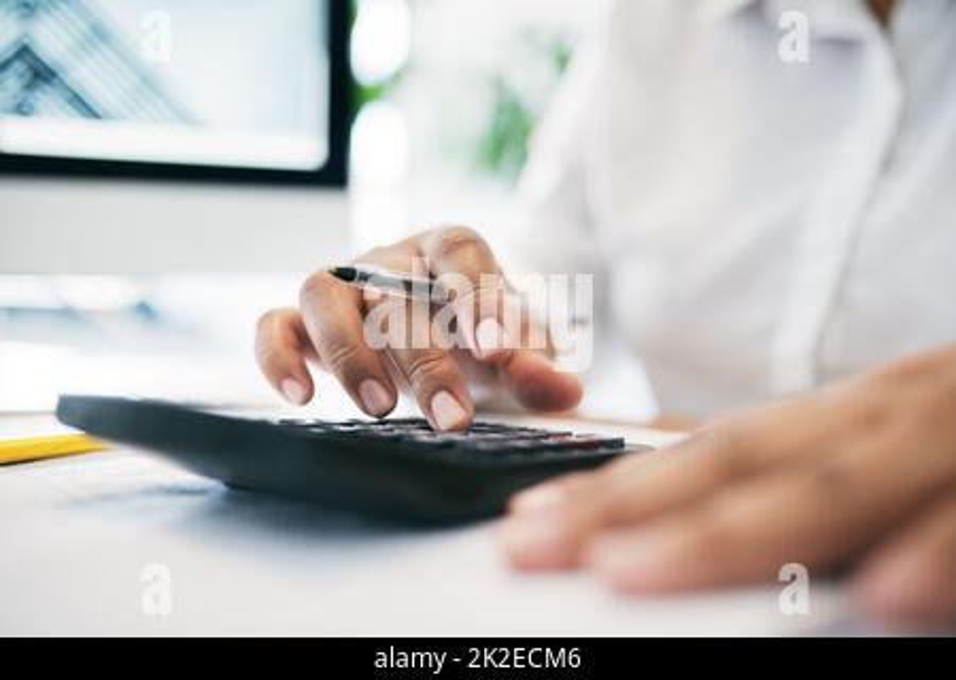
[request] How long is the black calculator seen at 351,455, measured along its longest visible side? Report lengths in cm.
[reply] 16.1 cm.
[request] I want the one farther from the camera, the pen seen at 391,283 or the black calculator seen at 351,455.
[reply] The pen.
